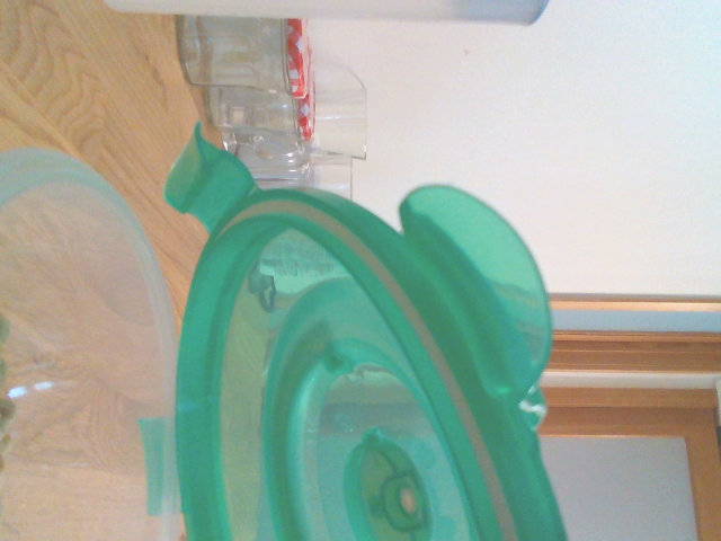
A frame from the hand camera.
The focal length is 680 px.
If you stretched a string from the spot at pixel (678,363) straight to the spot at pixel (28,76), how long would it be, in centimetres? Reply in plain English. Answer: Just about 219.4 centimeters.
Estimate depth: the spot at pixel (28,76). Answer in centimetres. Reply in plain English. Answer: Roughly 30.9 centimeters.
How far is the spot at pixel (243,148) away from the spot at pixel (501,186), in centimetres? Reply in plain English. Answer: Best guess: 36.9 centimeters.
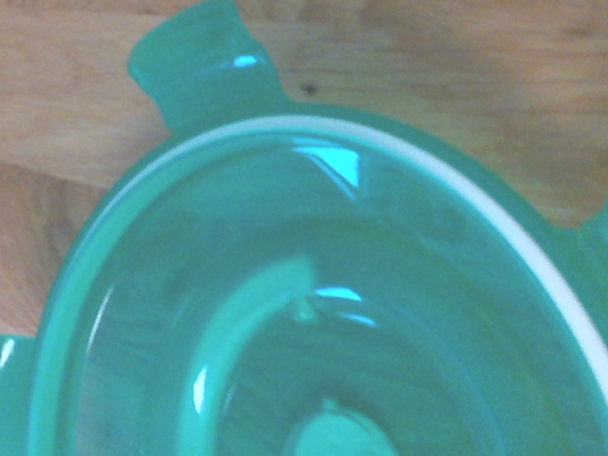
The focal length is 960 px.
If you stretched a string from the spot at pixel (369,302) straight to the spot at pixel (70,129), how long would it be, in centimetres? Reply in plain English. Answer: Just about 12.4 centimeters.
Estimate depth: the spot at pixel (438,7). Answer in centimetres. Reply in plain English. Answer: Roughly 21.3 centimeters.
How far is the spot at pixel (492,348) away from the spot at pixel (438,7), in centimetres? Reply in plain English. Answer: Best guess: 7.5 centimeters.
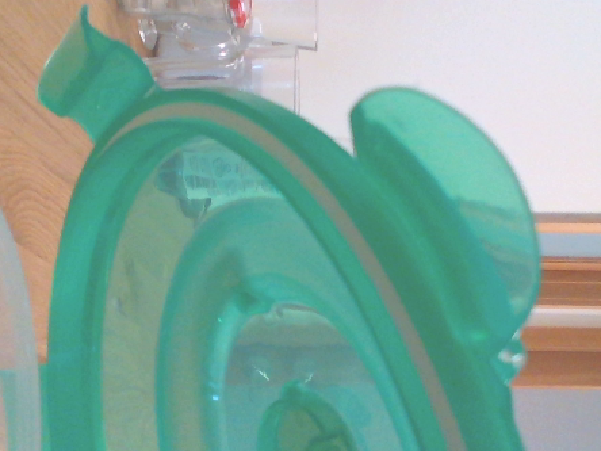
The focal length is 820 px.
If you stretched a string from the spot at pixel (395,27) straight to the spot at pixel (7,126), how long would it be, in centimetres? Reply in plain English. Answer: Just about 46.0 centimeters.
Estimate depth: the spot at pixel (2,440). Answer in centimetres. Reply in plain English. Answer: Roughly 42.5 centimeters.
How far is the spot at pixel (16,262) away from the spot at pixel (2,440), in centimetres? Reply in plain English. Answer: Best guess: 9.1 centimeters.
